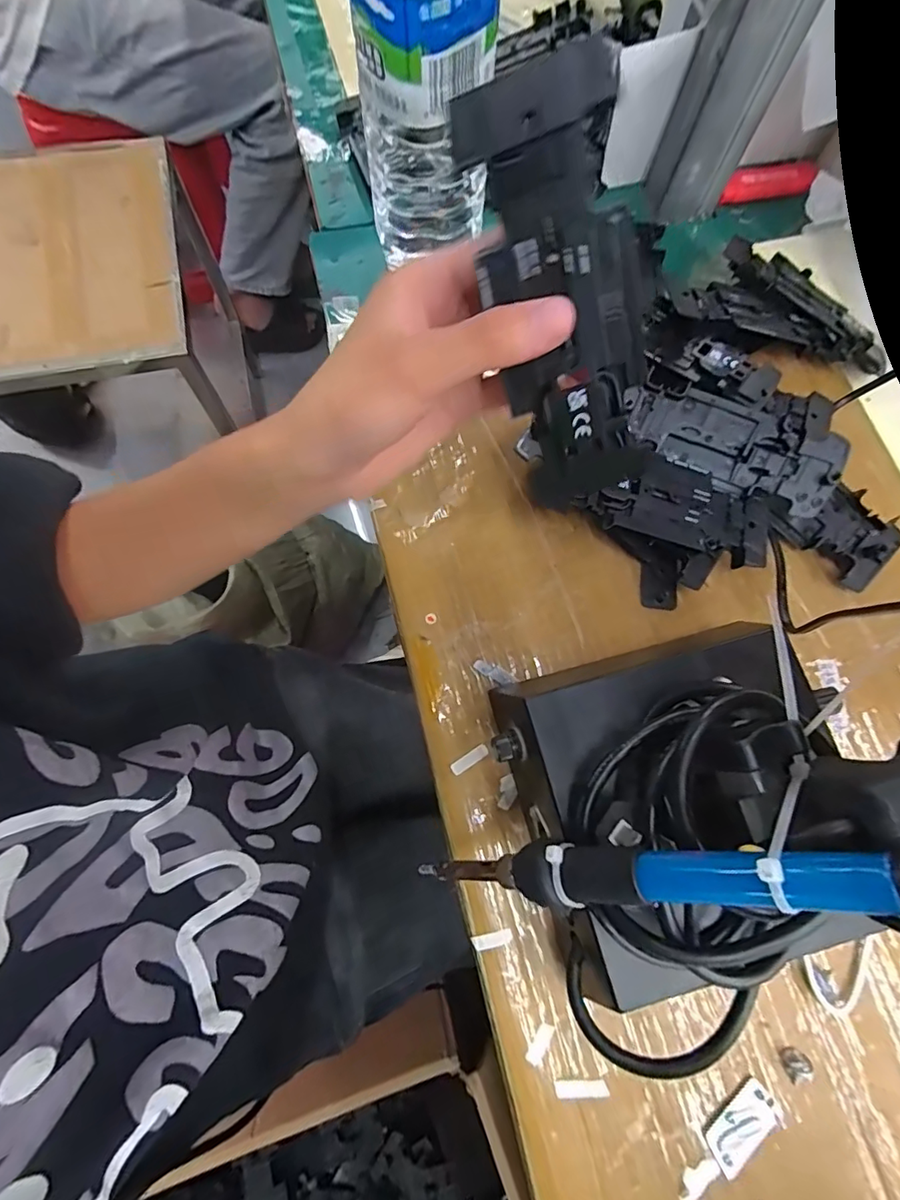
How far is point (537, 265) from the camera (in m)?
0.164
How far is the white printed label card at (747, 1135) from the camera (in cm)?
22.3
